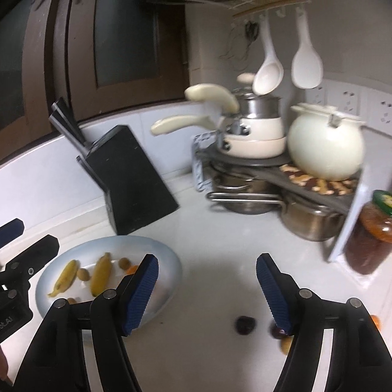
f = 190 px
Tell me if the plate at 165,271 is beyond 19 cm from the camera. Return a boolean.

true

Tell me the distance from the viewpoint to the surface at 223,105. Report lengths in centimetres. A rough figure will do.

The depth is 31 cm.

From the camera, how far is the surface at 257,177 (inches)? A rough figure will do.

Close to 15 in.

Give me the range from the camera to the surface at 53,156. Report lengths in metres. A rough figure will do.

Somewhere near 0.34 m.

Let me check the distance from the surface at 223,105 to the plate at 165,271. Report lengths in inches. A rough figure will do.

Around 12 in.

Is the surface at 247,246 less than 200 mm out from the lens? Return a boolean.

false

